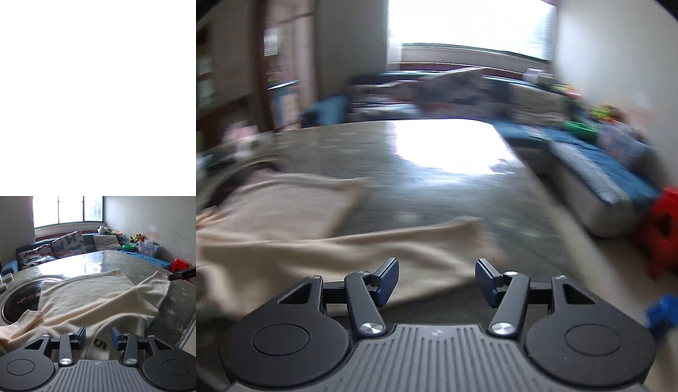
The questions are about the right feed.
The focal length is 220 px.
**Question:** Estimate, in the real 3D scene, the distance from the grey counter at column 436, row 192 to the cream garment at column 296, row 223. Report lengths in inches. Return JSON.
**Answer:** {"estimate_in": 7.7}

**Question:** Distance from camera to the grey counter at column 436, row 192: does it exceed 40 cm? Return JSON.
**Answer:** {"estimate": false}

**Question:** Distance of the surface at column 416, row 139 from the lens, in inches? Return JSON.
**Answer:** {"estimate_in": 19.0}

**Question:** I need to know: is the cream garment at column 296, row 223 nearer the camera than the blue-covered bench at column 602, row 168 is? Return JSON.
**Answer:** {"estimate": true}

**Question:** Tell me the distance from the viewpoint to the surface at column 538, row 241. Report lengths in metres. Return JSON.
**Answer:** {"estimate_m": 0.246}

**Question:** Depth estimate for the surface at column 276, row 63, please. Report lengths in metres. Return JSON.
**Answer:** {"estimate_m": 2.412}

